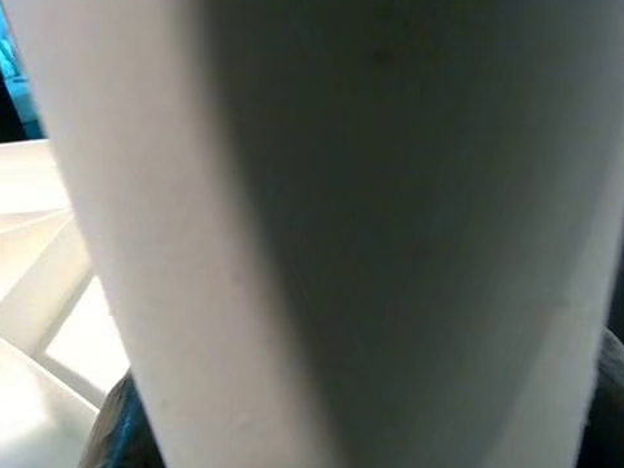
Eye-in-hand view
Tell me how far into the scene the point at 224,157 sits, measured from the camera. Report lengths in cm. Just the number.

4.6

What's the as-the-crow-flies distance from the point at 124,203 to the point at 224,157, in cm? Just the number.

1.3

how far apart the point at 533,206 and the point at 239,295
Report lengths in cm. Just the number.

2.9

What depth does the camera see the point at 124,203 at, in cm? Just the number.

5.2

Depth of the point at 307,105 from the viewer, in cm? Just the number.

4.3

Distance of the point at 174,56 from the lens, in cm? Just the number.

4.3

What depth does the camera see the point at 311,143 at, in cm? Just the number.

4.4

